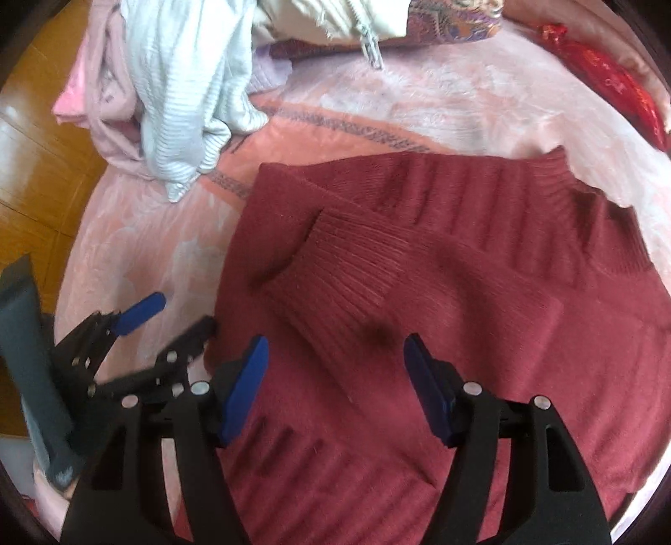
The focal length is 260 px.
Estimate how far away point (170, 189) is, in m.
0.245
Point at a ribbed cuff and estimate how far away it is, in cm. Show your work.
Position in the image: (341, 275)
Endpoints: (299, 332), (384, 219)
Size in pixels = sqrt((384 - 299)^2 + (332 - 219)^2) = 141 px
Real size ≈ 8.6 cm
Depth = focal length * real size / size in pixels = 260 * 8.6 / 141 = 15.9 cm
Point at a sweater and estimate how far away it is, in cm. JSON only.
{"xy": [525, 281], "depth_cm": 12.1}
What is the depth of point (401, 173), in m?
0.176
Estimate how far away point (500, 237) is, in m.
0.149
